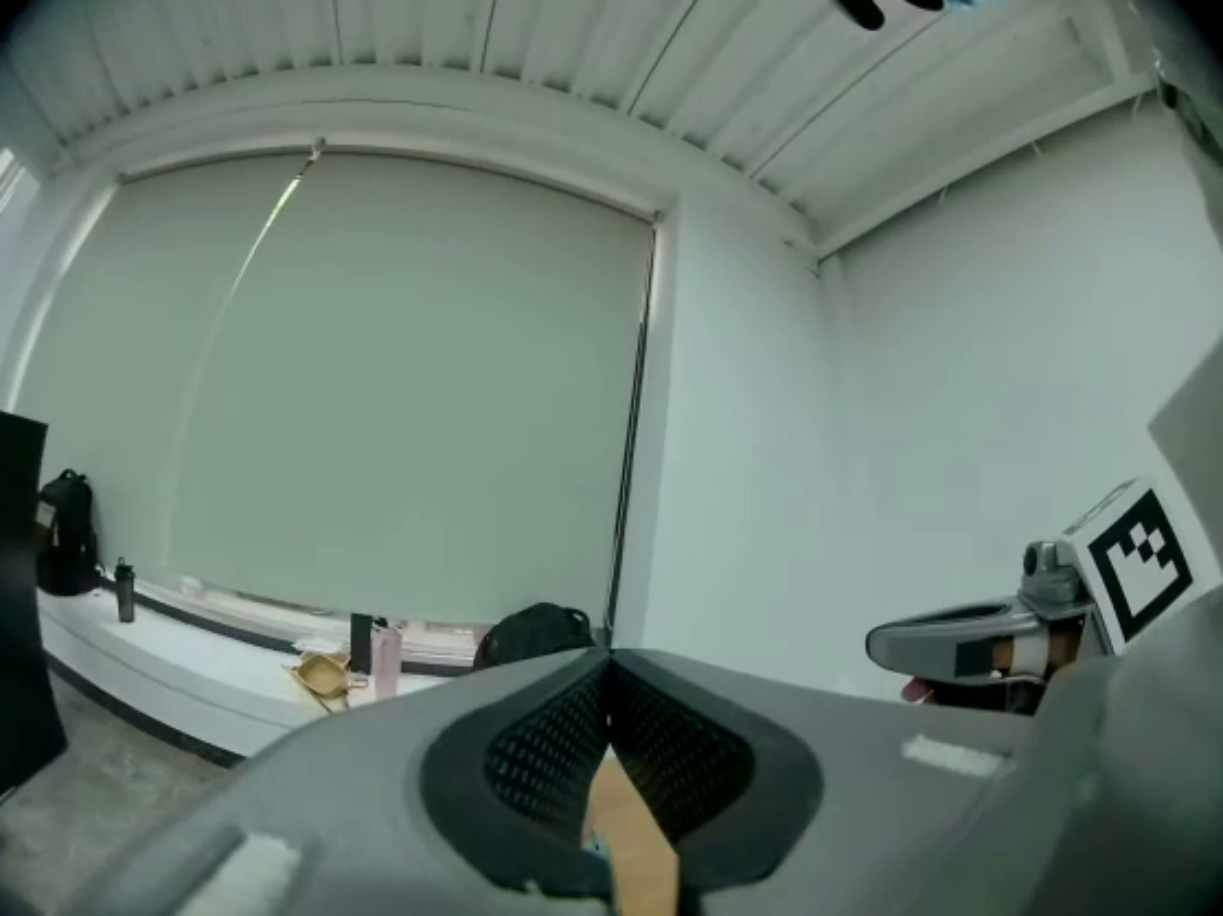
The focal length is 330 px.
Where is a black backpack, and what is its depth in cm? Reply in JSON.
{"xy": [540, 632], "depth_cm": 91.6}
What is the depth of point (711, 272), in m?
1.229
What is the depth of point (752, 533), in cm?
120.3
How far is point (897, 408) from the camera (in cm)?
119.5
